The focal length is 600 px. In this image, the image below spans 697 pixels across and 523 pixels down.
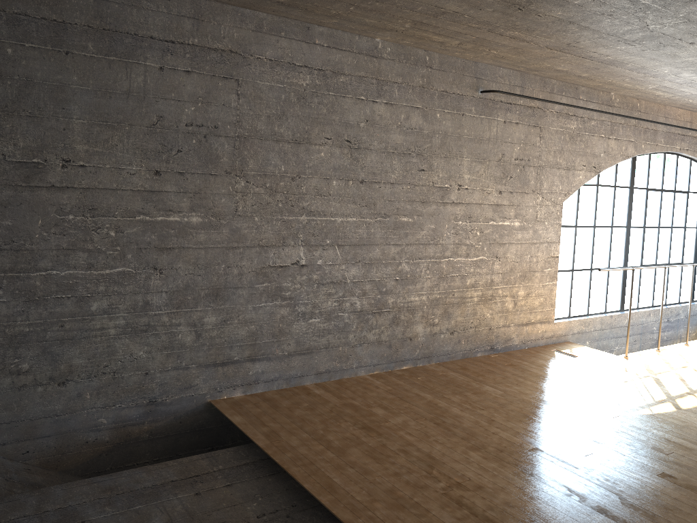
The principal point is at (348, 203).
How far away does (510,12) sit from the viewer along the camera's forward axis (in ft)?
11.7

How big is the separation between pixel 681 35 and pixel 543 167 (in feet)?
6.32

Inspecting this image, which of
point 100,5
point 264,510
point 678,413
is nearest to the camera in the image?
point 264,510

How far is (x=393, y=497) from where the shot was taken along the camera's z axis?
281 centimetres

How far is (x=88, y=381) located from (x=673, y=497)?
10.4 feet

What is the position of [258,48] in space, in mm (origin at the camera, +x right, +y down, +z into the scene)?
(-584, -1004, 3889)

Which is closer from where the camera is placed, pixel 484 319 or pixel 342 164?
pixel 342 164

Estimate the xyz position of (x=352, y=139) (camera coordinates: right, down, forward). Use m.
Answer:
(0.03, -0.46, 4.35)

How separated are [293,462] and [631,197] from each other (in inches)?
197

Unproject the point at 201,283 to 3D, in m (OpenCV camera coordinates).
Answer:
(-0.92, 0.51, 3.78)

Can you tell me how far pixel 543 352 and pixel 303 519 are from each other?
343 centimetres

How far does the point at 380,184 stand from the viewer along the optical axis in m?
4.52

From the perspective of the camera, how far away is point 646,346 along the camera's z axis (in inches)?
268

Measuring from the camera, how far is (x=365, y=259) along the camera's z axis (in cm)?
449

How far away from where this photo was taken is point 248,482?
302 centimetres

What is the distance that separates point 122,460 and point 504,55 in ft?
12.7

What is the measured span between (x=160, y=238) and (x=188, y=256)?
0.21 metres

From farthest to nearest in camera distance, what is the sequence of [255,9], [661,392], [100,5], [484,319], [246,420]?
[484,319] > [661,392] > [255,9] > [246,420] > [100,5]

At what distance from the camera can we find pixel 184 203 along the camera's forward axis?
3.68m

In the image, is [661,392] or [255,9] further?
[661,392]

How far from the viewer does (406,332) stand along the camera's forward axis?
15.6 feet

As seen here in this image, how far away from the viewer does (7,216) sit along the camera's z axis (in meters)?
3.15

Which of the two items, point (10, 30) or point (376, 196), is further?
point (376, 196)
